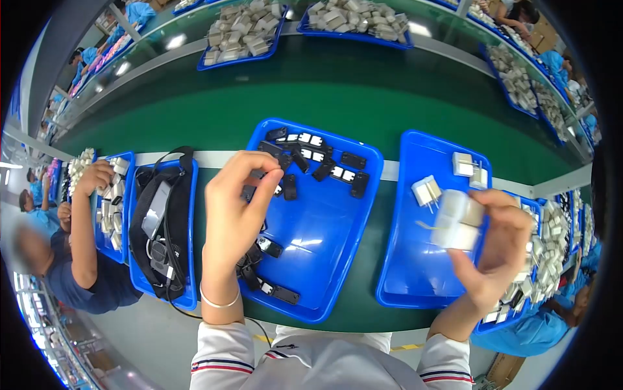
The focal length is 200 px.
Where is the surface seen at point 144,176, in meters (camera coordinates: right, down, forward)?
(-0.398, -0.038, 0.384)

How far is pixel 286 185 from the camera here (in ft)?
1.19

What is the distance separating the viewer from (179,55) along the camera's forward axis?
0.65 m

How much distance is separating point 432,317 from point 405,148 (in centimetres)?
33.0

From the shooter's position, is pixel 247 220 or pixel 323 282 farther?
pixel 323 282

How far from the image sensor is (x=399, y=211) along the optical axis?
1.032ft

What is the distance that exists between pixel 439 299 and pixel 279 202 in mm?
363

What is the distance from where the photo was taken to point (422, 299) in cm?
28.2

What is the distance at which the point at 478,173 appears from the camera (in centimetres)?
30.2

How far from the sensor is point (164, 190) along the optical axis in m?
0.35

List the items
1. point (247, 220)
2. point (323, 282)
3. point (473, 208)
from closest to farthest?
point (473, 208) < point (247, 220) < point (323, 282)

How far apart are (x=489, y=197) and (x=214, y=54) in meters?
0.65

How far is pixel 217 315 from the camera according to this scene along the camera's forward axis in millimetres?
245

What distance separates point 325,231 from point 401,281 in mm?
173

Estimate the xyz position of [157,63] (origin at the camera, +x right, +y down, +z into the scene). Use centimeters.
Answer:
(-76.0, -67.1, 66.5)

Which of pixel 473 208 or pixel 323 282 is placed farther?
pixel 323 282

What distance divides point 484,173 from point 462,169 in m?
0.07

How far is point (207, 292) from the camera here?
0.22 m

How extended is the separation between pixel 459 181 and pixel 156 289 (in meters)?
0.72

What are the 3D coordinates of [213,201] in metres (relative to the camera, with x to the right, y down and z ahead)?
(-0.084, 0.009, 0.173)

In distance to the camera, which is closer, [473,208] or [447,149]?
[473,208]

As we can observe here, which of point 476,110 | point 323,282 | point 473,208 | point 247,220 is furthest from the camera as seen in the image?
point 476,110

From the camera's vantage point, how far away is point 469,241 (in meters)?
0.12
